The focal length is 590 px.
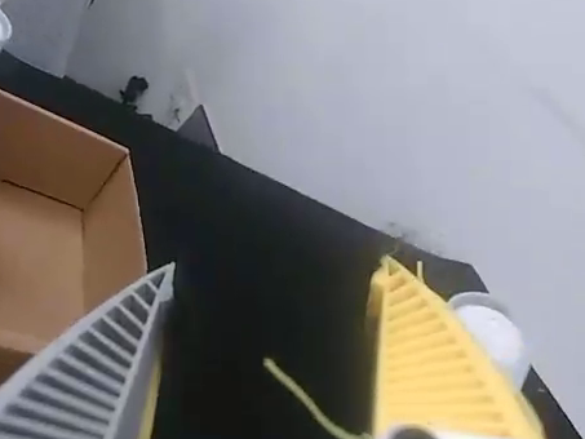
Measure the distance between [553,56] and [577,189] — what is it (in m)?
0.167

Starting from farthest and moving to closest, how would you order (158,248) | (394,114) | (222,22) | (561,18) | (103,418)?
(222,22)
(394,114)
(561,18)
(158,248)
(103,418)

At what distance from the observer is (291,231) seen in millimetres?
593

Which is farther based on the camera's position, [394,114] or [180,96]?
[180,96]

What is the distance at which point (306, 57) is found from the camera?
1.019 m

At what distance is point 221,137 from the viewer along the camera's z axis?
1.139m

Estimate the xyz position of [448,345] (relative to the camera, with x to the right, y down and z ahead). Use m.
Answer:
(0.027, 0.021, 0.105)

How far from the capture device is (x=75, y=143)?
0.313 metres

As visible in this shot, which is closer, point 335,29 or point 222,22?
point 335,29

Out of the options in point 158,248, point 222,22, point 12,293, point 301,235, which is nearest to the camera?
point 12,293

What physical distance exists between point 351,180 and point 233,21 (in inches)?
18.54

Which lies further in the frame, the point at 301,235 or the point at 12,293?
the point at 301,235

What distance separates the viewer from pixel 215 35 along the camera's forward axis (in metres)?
1.200

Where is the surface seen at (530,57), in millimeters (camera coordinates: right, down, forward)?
(297, -204, 752)

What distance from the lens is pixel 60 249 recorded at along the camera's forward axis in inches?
13.05

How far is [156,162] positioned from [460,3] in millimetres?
541

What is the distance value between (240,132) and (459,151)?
1.469 feet

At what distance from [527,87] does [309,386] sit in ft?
1.702

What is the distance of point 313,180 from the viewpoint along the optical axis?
975 mm

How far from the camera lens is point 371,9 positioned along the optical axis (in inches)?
36.88

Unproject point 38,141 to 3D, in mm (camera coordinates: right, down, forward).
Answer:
(-136, -42, 304)

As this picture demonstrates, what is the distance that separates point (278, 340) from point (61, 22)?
1.259 feet

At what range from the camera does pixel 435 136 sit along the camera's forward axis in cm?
83.3
